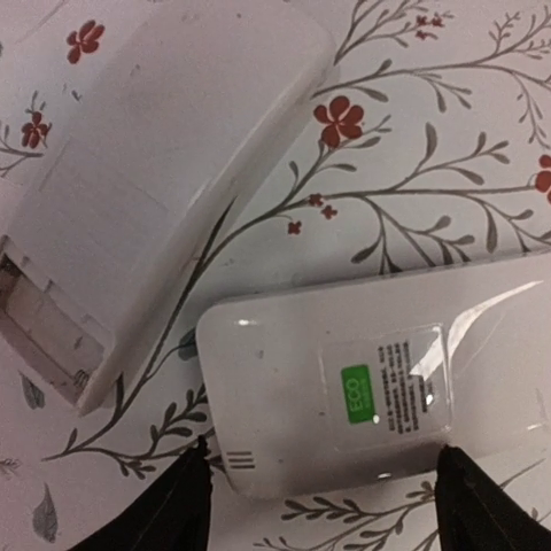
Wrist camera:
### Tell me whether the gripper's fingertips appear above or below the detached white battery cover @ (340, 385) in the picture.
Below

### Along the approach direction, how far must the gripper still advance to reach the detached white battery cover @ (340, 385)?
~0.3 inches

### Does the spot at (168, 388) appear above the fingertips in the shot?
Yep

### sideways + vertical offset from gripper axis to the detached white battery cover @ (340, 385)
0.2 inches to the right, 0.9 inches up

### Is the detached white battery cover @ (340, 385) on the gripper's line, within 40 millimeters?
Yep

